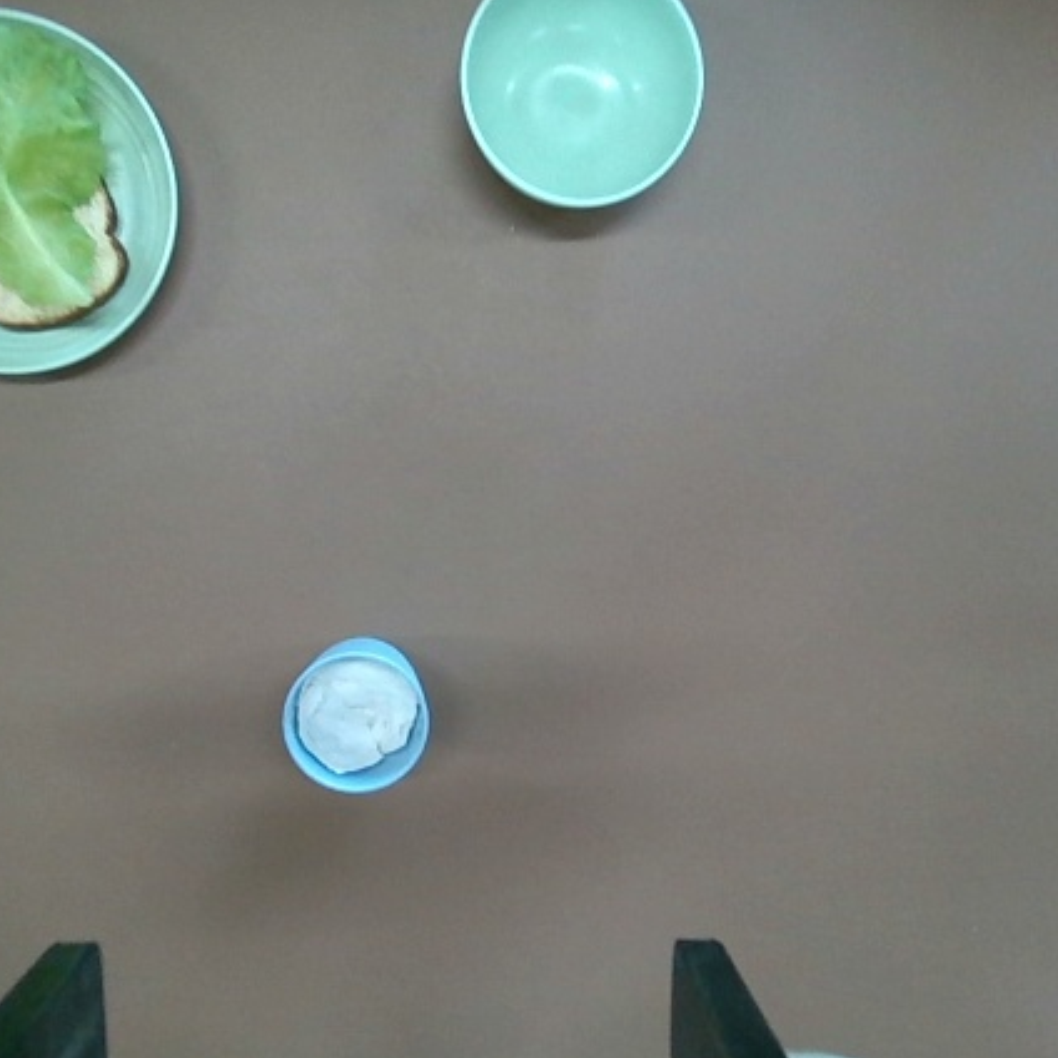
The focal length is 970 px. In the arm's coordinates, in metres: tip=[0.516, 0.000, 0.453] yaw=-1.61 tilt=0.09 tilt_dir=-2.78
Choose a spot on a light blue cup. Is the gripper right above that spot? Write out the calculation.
Light blue cup: at (363, 647)
Going straight down, the gripper lands at: (411, 573)
Offset right in the picture ≈ -0.029 m
Offset up in the picture ≈ -0.037 m
Picture right, in the arm's axes = (cos(yaw), sin(yaw)) = (cos(-1.61), sin(-1.61)) = (-0.039, -0.999)
Picture up, in the arm's axes = (-sin(yaw), cos(yaw)) = (0.999, -0.039)
Move = offset right × picture right + offset up × picture up = -0.029 × (-0.039, -0.999) + (-0.037) × (0.999, -0.039) = (-0.036, 0.030) m
New position = tip + move = (0.516, 0.000) + (-0.036, 0.030) = (0.480, 0.030) m
Distance to move = √((-0.036)² + 0.030²) = 0.047 m
Lined up (within 0.02 m)? 0.047 ≥ 0.02, so no
